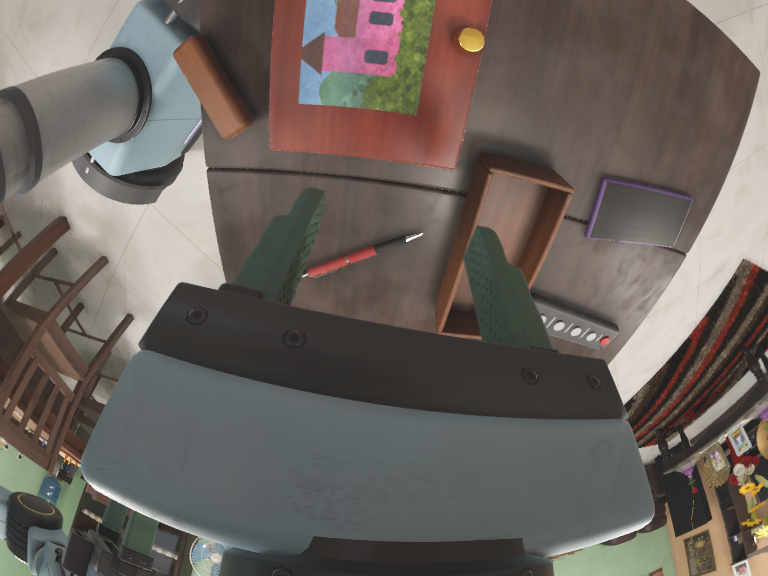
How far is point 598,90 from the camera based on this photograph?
21.1 centimetres

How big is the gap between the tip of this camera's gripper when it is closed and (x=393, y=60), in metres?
0.097

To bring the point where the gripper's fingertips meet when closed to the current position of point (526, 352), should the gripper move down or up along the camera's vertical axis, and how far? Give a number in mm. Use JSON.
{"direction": "down", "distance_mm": 45}

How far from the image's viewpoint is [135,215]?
97.9 cm

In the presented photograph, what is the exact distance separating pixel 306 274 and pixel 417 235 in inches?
5.08

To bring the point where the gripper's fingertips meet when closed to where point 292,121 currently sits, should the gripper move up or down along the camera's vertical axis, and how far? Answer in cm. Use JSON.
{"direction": "up", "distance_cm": 7.2}

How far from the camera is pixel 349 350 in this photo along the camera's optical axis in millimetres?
61

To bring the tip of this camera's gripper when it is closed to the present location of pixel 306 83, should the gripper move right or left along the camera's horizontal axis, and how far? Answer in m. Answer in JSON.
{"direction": "left", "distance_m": 0.052}

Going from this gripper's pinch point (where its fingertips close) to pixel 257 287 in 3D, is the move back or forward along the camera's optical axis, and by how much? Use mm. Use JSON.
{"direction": "back", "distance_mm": 65}

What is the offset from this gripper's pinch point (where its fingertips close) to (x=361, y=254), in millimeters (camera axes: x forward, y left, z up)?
(181, 30, 5)

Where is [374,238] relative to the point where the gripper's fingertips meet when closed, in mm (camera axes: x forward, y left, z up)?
(179, 16, 21)

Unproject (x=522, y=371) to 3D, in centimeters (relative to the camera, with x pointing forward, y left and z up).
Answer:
(6.6, -3.0, -1.8)

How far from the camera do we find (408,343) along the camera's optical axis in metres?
0.066

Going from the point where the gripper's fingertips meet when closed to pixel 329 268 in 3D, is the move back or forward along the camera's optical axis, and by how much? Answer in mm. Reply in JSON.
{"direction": "forward", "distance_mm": 194}

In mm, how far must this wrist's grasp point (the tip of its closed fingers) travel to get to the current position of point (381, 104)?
79

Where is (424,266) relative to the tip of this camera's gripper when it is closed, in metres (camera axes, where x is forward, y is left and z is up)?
(0.199, -0.037, -0.006)

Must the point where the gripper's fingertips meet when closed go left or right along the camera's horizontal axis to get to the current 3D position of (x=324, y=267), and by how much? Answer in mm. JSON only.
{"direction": "left", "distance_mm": 70}

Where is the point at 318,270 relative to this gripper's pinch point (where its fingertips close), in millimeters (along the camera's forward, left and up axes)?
(197, 77, -11)
